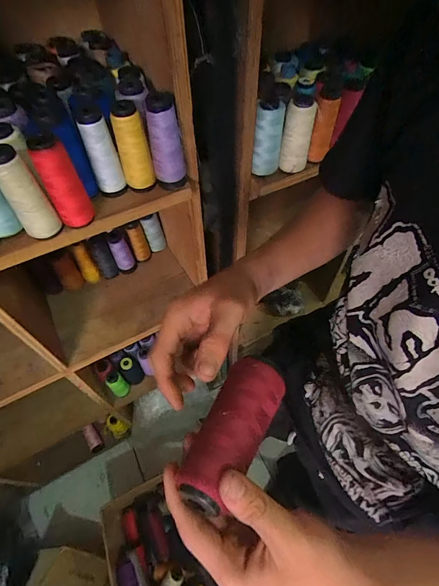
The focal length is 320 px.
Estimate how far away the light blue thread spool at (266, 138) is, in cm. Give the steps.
Endpoints: (271, 104), (264, 176)
Physical size ≈ 11.5 cm
Apparent size = √((271 - 264)² + (176 - 104)²) = 72 px
Depth = focal length · physical size / apparent size = 320 · 11.5 / 72 = 51.1 cm
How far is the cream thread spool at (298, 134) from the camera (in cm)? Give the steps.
Endpoints: (303, 94), (288, 174)
Physical size ≈ 13.1 cm
Apparent size = √((303 - 288)² + (174 - 94)²) = 81 px
Depth = focal length · physical size / apparent size = 320 · 13.1 / 81 = 51.8 cm
